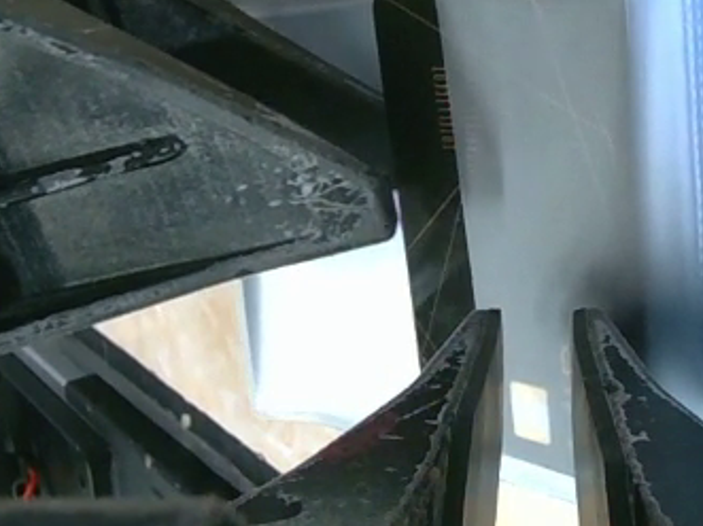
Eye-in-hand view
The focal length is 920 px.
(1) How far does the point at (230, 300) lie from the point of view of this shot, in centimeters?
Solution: 28.0 cm.
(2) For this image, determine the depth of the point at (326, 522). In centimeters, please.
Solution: 7.2 cm.
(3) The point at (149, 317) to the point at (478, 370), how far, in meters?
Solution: 0.234 m.
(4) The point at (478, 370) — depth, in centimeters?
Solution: 11.5 cm.
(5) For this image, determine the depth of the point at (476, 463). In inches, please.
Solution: 3.6 in.
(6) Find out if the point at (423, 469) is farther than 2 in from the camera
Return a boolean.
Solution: True
